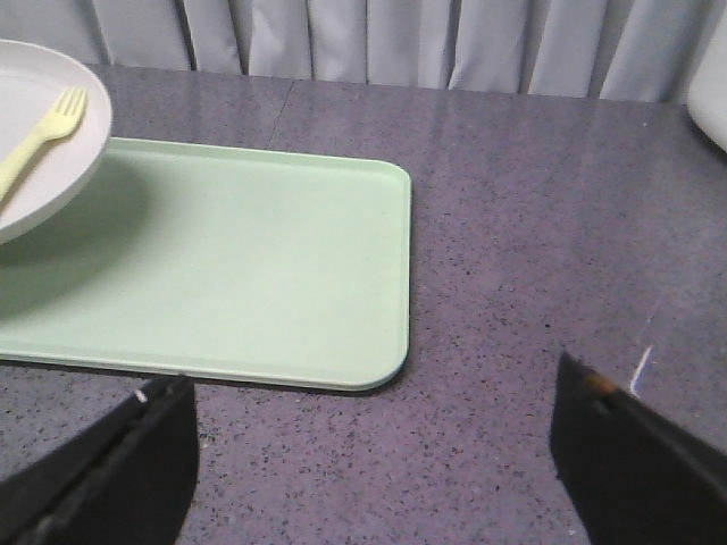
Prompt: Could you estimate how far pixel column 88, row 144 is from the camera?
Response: About 39.8cm.

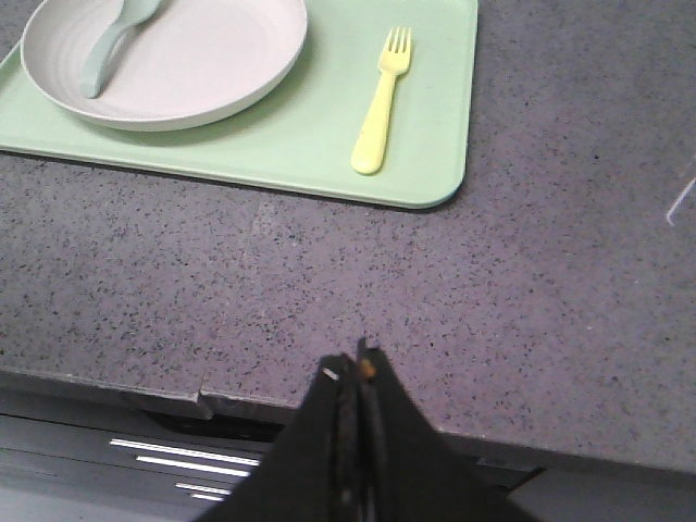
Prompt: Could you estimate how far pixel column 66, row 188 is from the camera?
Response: About 37.9cm.

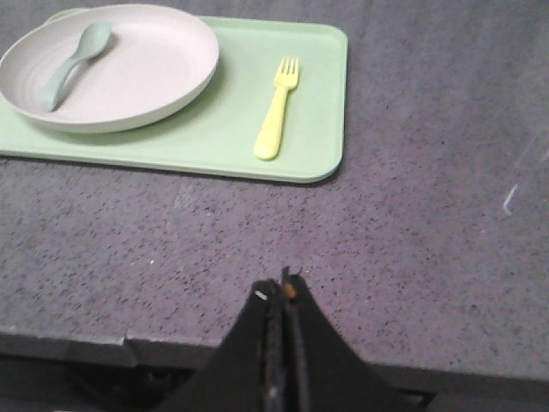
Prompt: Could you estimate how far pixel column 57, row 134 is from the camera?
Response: About 40.6cm.

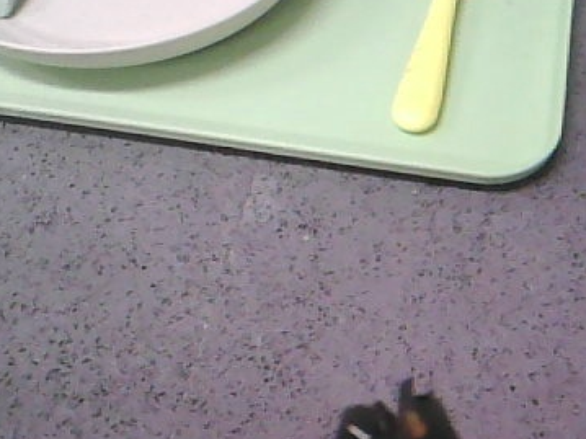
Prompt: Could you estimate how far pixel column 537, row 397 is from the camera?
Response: About 30.1cm.

